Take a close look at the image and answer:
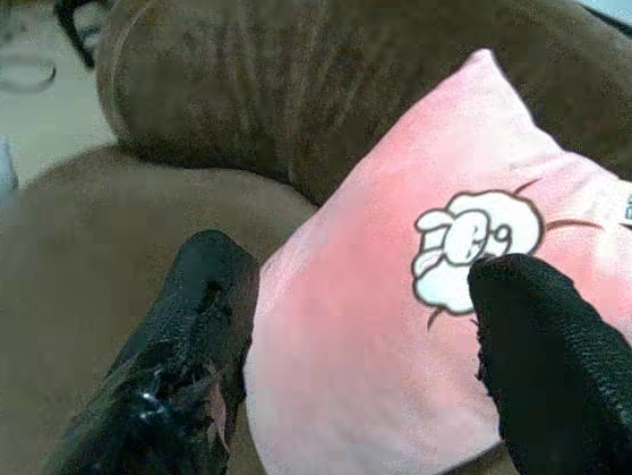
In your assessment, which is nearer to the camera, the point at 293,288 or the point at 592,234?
the point at 592,234

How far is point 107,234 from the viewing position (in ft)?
1.97

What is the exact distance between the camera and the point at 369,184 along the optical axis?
0.37m

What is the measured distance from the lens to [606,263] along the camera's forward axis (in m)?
0.24

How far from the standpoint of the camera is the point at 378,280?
32.6cm

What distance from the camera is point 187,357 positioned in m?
0.06

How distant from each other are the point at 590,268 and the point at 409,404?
0.14 m

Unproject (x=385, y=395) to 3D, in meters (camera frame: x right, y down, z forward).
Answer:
(0.046, 0.104, 0.307)

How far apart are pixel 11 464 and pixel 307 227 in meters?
0.34

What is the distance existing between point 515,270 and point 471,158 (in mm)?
247

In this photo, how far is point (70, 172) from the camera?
0.69 m

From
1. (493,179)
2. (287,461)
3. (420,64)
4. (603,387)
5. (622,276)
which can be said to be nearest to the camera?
(603,387)

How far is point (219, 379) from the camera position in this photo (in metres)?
0.07

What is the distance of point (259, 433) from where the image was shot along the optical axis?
41.7cm

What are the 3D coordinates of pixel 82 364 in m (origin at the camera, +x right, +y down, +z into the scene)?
(-0.243, 0.132, 0.487)

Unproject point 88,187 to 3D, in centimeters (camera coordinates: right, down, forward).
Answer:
(-32.6, -7.2, 66.3)

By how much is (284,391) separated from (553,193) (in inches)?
10.06

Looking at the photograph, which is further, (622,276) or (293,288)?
(293,288)

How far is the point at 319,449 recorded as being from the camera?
35.7 cm

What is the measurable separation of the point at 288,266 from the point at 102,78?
0.46 meters

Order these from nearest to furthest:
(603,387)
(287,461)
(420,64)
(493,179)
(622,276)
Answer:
1. (603,387)
2. (622,276)
3. (493,179)
4. (287,461)
5. (420,64)

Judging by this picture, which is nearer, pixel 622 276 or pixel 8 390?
pixel 622 276

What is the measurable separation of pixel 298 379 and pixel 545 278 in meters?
0.31
